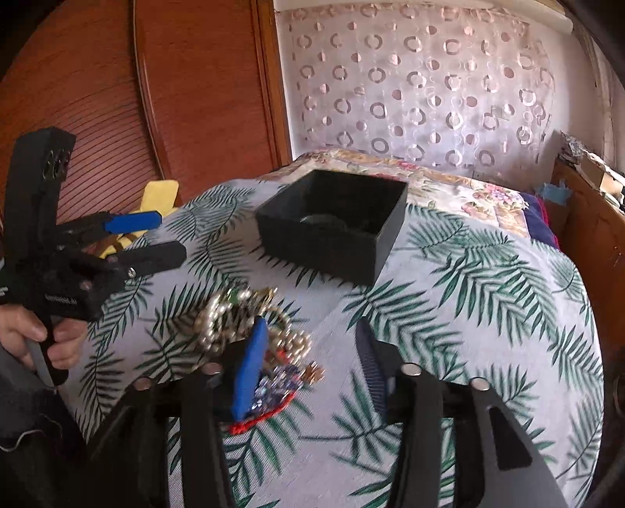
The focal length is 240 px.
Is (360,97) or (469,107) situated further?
(360,97)

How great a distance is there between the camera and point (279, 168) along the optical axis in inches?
52.24

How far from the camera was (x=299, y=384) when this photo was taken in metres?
0.15

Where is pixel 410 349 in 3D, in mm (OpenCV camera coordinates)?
(76, 65, 165)

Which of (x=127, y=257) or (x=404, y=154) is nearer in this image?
(x=127, y=257)

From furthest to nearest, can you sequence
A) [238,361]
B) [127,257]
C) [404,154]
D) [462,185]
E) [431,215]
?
[404,154]
[462,185]
[431,215]
[127,257]
[238,361]

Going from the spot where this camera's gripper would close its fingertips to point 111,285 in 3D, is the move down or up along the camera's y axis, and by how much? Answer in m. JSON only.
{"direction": "up", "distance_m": 0.026}

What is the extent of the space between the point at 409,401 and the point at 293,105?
2488 mm

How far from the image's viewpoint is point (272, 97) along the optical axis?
3.717 feet

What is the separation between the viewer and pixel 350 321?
19.3 cm

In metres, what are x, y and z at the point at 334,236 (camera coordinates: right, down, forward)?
(0.019, -0.023, 0.199)

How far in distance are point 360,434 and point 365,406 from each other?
0.065ft

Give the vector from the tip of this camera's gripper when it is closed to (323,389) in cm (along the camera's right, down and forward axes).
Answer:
(0.7, 5.1, 2.1)

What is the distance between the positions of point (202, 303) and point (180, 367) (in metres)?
0.07

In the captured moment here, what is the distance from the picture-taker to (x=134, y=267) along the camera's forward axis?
108 mm

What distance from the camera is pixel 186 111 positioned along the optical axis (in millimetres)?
760

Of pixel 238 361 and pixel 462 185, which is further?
pixel 462 185

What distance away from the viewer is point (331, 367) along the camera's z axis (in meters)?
0.16

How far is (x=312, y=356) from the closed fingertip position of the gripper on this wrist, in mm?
53

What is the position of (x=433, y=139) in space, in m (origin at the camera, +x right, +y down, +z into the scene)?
(1.001, -1.017, 1.598)

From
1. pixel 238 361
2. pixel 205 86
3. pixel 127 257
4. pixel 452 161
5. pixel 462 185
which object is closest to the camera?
pixel 238 361

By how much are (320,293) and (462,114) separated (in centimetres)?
200.3

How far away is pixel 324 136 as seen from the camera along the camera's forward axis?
206.0 centimetres

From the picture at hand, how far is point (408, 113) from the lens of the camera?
1.56 metres

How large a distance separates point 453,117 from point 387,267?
1.94 metres

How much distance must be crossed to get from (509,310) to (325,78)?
7.395 ft

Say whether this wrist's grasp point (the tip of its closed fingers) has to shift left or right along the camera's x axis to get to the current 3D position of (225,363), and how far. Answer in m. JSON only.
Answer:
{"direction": "left", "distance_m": 0.034}
